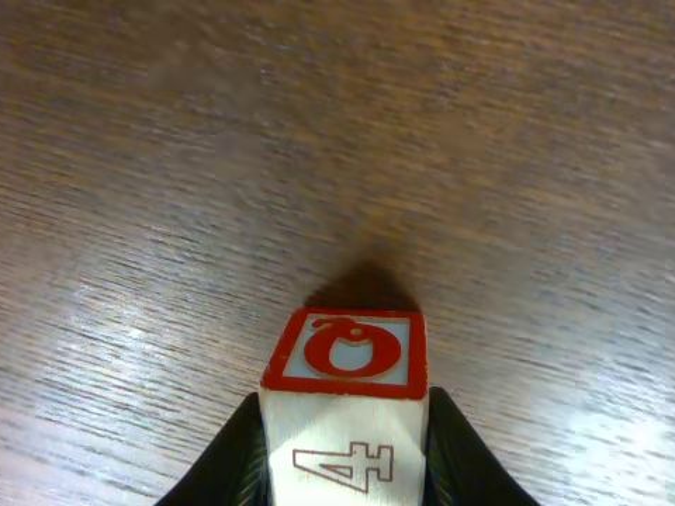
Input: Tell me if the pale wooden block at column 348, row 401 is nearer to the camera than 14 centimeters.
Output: Yes.
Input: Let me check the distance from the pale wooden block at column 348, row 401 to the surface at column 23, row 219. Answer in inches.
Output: Somewhere around 3.6 inches.
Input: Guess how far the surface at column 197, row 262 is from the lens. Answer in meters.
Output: 0.107 meters from the camera.
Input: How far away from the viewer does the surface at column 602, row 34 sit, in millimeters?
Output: Roughly 75 millimeters.
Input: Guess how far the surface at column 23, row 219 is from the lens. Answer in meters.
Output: About 0.113 meters.
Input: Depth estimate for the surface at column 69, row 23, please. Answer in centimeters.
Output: It's about 9.3 centimeters away.
